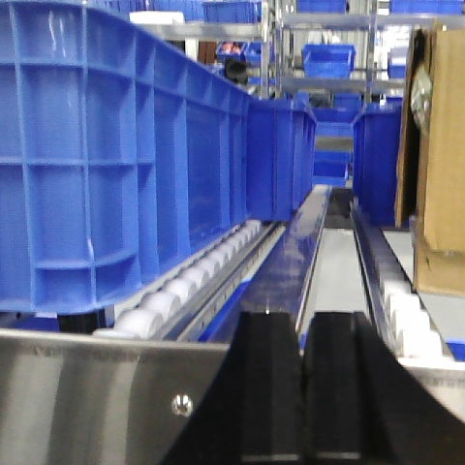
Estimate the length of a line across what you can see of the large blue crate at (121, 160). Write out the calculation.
Physical size ≈ 16.2 cm
Edges: (121, 18), (121, 298)
Size in the image = 298 − 18 = 280 px
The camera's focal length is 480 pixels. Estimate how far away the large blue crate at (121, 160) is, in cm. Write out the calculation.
Depth = focal length × physical size / size in the image = 480 × 16.2 / 280 = 27.8 cm
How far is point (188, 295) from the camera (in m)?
0.378
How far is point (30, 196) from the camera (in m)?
0.253
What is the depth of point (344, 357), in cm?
9.5
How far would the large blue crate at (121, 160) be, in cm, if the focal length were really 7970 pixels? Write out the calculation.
Depth = focal length × physical size / size in the image = 7970 × 16.2 / 280 = 461.1 cm
